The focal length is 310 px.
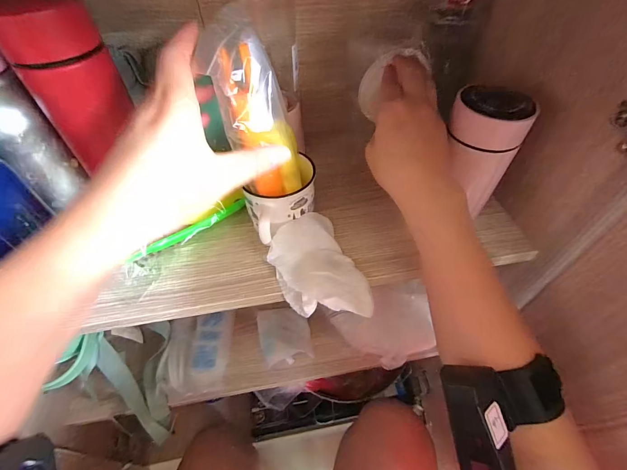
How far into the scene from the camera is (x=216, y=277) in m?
0.298

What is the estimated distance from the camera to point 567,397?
0.257 metres

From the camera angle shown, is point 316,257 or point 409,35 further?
point 409,35

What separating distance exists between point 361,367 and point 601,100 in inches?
16.85

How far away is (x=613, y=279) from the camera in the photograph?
0.709 feet

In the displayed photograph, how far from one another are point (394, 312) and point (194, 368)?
0.311 m

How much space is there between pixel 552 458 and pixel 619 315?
0.106 meters

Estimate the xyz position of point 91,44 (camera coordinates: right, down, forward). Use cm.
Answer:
(-16.3, -13.9, 22.9)

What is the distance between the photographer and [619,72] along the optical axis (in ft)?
0.724

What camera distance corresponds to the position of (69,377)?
359 millimetres

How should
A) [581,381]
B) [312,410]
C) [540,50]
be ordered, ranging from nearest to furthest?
[581,381] < [540,50] < [312,410]

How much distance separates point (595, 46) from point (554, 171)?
96 mm

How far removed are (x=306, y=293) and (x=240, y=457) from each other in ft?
1.592

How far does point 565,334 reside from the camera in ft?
0.836

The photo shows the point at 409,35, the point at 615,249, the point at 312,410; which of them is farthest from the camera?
the point at 312,410

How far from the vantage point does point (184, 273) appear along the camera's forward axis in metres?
0.299

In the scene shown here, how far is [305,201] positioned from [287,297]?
0.090m

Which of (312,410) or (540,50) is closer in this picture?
(540,50)

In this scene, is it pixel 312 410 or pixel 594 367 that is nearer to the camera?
pixel 594 367

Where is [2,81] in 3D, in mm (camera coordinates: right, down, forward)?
(-236, -117, 237)

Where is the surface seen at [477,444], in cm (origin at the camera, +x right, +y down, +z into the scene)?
(10.2, 13.0, 19.4)

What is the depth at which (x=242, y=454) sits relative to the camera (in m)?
0.580

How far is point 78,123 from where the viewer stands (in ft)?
0.827
